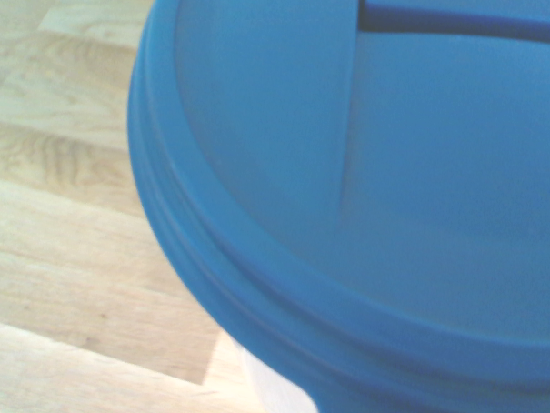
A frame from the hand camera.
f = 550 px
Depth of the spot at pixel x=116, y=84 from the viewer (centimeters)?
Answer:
Around 46.2 cm
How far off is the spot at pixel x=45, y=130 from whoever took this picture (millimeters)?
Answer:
Around 448 mm
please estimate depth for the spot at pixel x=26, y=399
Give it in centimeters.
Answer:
Around 36.8 cm
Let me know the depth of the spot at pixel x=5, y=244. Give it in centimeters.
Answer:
Around 41.6 cm
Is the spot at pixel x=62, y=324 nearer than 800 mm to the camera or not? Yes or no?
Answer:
Yes
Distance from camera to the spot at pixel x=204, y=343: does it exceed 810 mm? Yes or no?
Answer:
No
